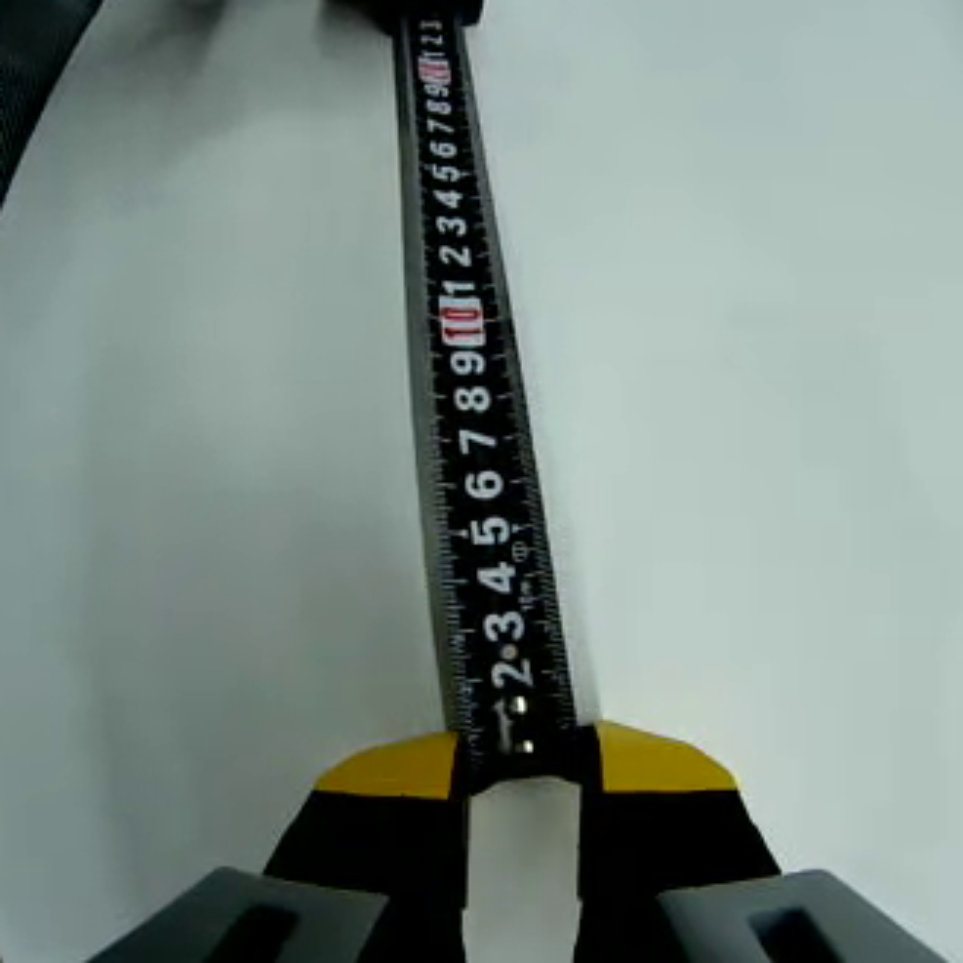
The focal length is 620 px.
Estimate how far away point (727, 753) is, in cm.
12.5
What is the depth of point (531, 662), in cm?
11.1
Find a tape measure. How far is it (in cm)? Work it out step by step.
Position in the image: (481, 504)
Edge pixels: (417, 407), (521, 390)
Span in pixels = √((521 − 417)² + (407 − 390)²) = 105 px
Physical span ≈ 2.2 cm
Depth = focal length × physical span / span in pixels = 620 × 2.2 / 105 = 13.0 cm
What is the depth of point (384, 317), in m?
0.158
